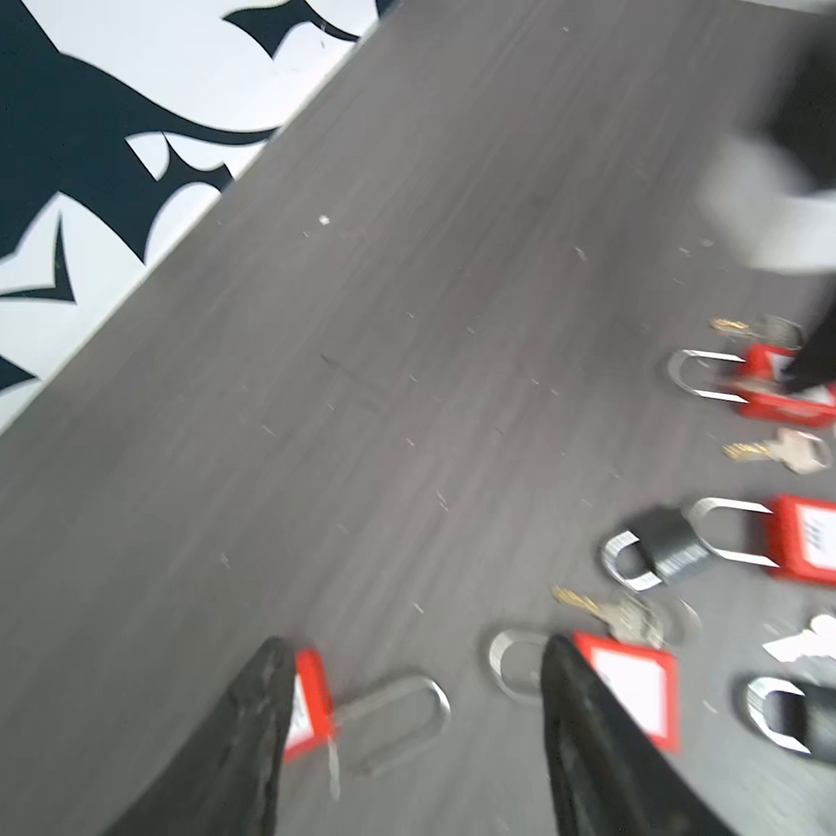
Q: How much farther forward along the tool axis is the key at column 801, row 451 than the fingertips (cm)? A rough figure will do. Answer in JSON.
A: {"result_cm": 17}
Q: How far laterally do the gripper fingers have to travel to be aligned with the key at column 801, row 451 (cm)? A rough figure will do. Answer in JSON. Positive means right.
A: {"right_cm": 23}
